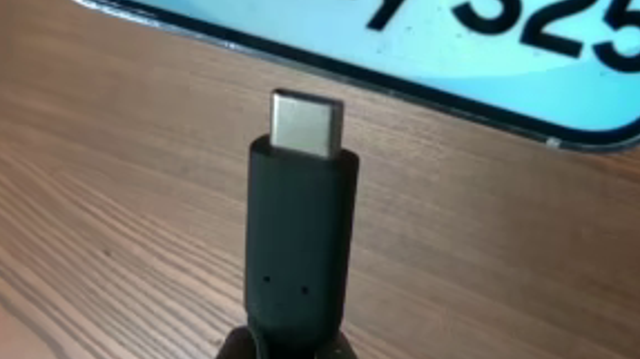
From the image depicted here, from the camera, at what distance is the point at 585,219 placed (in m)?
0.343

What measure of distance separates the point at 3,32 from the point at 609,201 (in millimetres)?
450

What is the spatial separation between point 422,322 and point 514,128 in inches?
12.64

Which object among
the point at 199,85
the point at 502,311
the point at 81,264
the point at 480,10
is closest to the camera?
the point at 480,10

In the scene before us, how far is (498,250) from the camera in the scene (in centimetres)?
36.2

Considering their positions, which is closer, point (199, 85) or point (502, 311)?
point (502, 311)

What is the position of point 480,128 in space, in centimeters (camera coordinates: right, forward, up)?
(8.0, 36.7, 2.6)

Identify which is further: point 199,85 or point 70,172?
point 70,172

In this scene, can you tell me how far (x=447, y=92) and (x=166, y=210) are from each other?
0.408 metres

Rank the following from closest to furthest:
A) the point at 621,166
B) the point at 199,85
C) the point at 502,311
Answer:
the point at 621,166, the point at 502,311, the point at 199,85

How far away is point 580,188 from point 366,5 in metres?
0.300

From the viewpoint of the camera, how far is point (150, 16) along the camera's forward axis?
76 mm

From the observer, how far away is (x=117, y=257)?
479 mm

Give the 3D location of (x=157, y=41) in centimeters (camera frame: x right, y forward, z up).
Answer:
(-10.8, 47.1, 9.2)

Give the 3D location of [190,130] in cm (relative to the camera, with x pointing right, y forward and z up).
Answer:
(-8.2, 45.4, 3.1)

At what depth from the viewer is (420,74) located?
2.73 inches

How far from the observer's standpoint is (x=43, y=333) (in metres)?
0.508

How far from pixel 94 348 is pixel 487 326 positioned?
262 millimetres

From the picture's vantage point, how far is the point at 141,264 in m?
0.469

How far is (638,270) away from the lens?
1.090 ft

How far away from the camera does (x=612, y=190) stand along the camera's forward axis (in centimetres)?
33.8

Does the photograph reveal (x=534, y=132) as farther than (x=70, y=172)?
No
